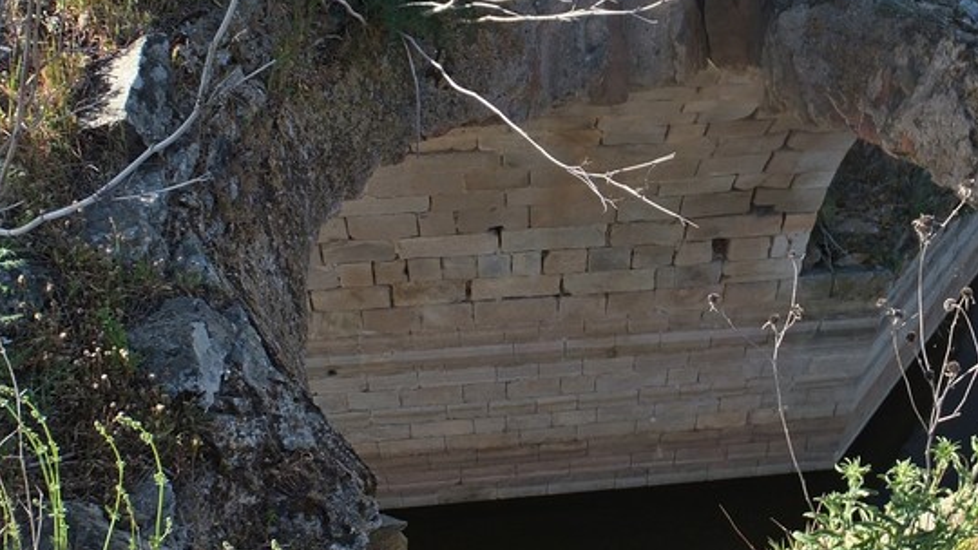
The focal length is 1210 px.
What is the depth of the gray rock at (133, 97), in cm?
356.2
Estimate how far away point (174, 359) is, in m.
2.971
